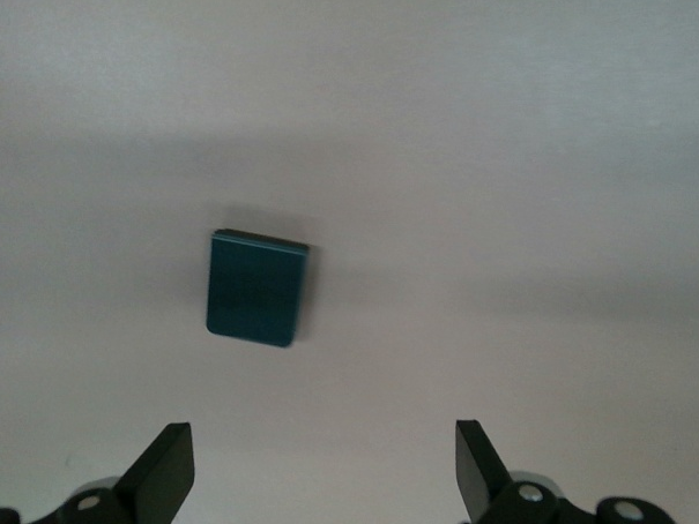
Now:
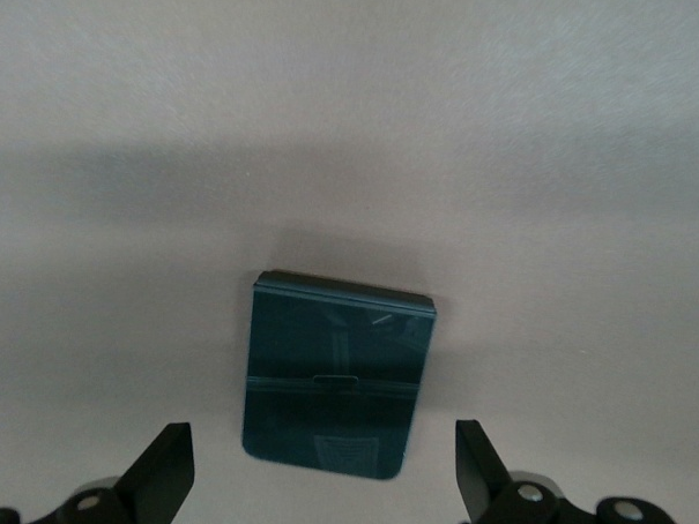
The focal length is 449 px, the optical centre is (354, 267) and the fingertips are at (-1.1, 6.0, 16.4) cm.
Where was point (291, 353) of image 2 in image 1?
[234, 274]
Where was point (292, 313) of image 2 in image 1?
[234, 252]
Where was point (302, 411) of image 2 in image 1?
[239, 305]
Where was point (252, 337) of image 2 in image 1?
[211, 266]
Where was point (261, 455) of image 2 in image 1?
[216, 329]
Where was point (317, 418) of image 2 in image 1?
[247, 308]
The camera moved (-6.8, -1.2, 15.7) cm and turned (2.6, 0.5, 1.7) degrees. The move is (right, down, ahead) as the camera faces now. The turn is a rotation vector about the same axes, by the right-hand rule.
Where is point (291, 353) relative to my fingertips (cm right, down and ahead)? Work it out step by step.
In image 1: (234, 274)
Lens distortion: small
Without the rotation = (234, 274) rotated by (-2.6, -0.5, -1.7) degrees = (230, 298)
Shift in x = 230 - 291 = -61 px
Pixels from centre = 230 - 354 = -124 px
Depth = (focal length * move right - pixels from centre * move ahead) / shift = (449 * (-6.8) - (-124) * 15.7) / (-61) = (-3053.2 - (-1946.8)) / (-61) = -1106.4 / (-61) = 18.1 cm
Right of the camera = (x - centre x) * depth / focal length = (291 - 354) * 18.1 / 449 = -2.5 cm
Down from the camera = (y - centre y) * depth / focal length = (353 - 267) * 18.1 / 449 = 3.5 cm
From the fingertips = (right, down, depth) - fingertips = (-2.5, 3.5, 18.1) - (-1.1, 6.0, 16.4) = (-1.4, -2.5, 1.7) cm
Would closing now pinch that exact spot? no
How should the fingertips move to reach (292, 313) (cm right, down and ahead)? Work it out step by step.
In image 1: (234, 252)
Lens distortion: small
Without the rotation = (234, 252) rotated by (-2.6, -0.5, -1.7) degrees = (230, 276)
Shift in x = 230 - 292 = -62 px
Pixels from centre = 230 - 354 = -124 px
Depth = (focal length * move right - pixels from centre * move ahead) / shift = (449 * (-6.8) - (-124) * 15.7) / (-62) = (-3053.2 - (-1946.8)) / (-62) = -1106.4 / (-62) = 17.8 cm
Right of the camera = (x - centre x) * depth / focal length = (292 - 354) * 17.8 / 449 = -2.5 cm
Down from the camera = (y - centre y) * depth / focal length = (313 - 267) * 17.8 / 449 = 1.8 cm
From the fingertips = (right, down, depth) - fingertips = (-2.5, 1.8, 17.8) - (-1.1, 6.0, 16.4) = (-1.4, -4.2, 1.4) cm
Would closing now pinch that exact spot? no
